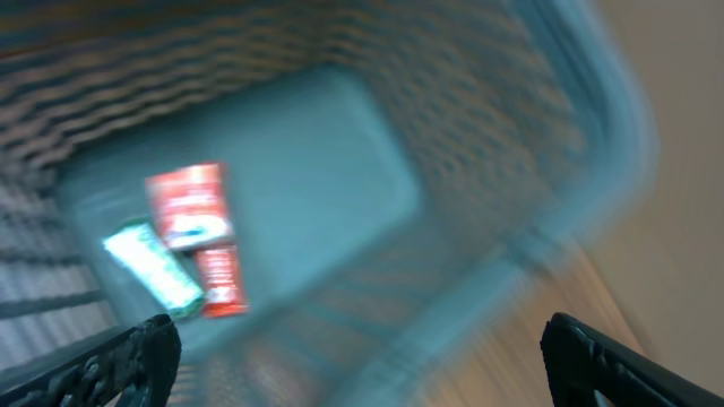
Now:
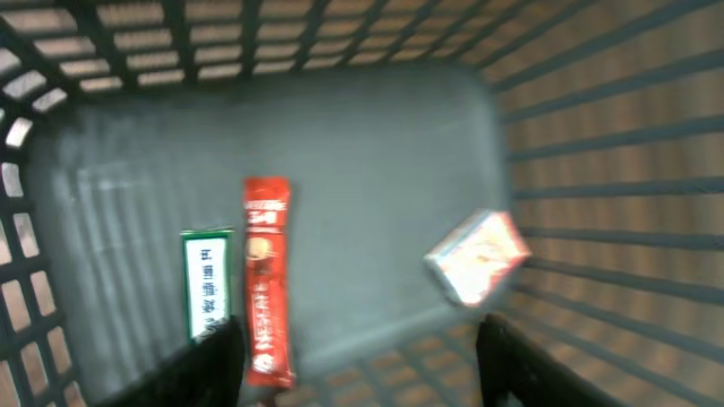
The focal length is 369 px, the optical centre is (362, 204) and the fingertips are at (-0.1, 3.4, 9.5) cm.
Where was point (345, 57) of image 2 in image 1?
[251, 78]
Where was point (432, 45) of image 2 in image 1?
[310, 56]
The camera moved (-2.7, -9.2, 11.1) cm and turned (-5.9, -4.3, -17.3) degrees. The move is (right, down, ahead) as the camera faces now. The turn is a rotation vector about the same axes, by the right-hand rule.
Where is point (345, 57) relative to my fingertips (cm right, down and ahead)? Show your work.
In image 1: (251, 78)
Lens distortion: small
Without the rotation = (251, 78) rotated by (5.9, 4.3, 17.3) degrees = (325, 12)
Shift in y = 12 - 57 = -45 px
Pixels from centre = 12 - 204 = -192 px
Depth = (focal length * move down - pixels from centre * move ahead) / shift = (369 * (-9.2) - (-192) * 11.1) / (-45) = (-3394.8 - (-2131.2)) / (-45) = -1263.6 / (-45) = 28.1 cm
Right of the camera = (x - centre x) * depth / focal length = (345 - 362) * 28.1 / 369 = -1.3 cm
Down from the camera = (y - centre y) * depth / focal length = (57 - 204) * 28.1 / 369 = -11.2 cm
Offset = (right, down, depth) - fingertips = (-1.3, -11.2, 28.1) - (-0.1, 3.4, 9.5) = (-1.2, -14.6, 18.6) cm
Between the fingers? no
